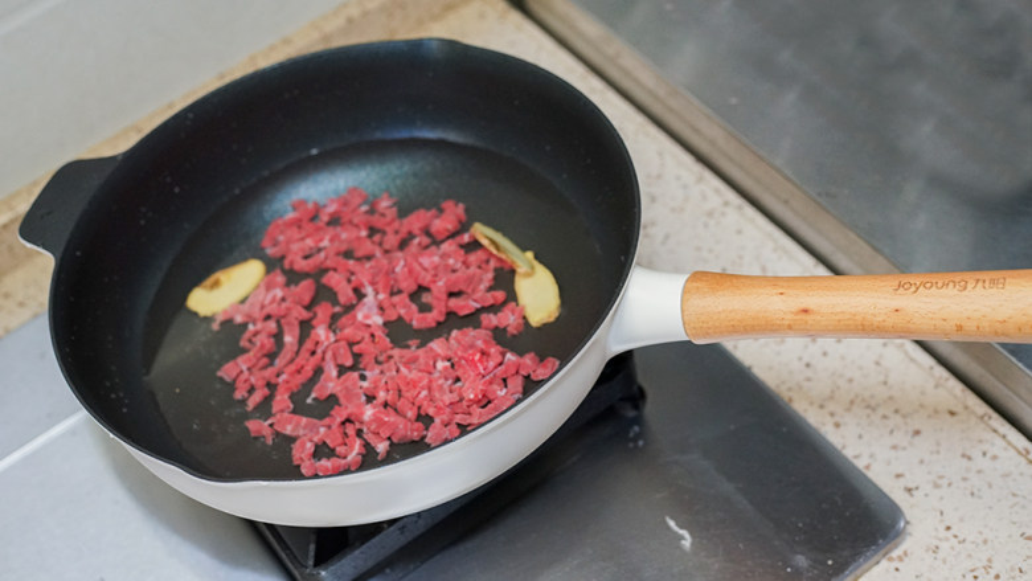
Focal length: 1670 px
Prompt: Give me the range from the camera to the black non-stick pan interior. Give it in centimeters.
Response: 80.8

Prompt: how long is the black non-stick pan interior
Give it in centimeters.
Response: 27.0

